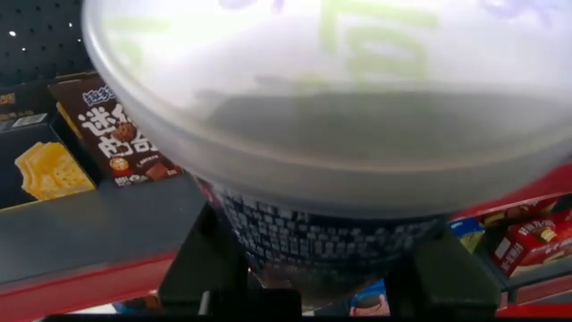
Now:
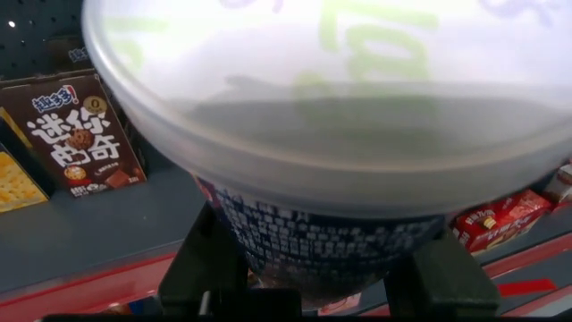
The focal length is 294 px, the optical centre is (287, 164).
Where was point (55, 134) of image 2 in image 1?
[102, 127]
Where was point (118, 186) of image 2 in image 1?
[157, 178]
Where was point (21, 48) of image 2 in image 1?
[78, 46]
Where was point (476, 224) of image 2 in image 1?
[532, 236]
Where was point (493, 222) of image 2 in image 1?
[553, 234]
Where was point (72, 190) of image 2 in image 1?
[116, 179]
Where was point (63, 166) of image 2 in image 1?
[108, 157]
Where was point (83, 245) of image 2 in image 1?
[124, 233]
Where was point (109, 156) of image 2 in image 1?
[150, 148]
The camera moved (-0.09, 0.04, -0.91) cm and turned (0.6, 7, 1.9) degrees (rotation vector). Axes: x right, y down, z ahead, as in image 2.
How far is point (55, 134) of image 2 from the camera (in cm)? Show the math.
In image 1: (102, 127)
Lens distortion: small
Corrected for the turn = (102, 127) rotated by (-0.6, -7, -1.9) degrees = (46, 134)
Parallax in x = 46 − 55 = -9 px, too small to triangulate
Estimated depth ≈ 30.3 cm
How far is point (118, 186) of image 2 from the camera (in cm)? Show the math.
In image 1: (157, 178)
Lens distortion: small
Corrected for the turn = (157, 178) rotated by (-0.6, -7, -1.9) degrees = (112, 187)
Parallax in x = 112 − 118 = -6 px, too small to triangulate
Estimated depth ≈ 37.0 cm
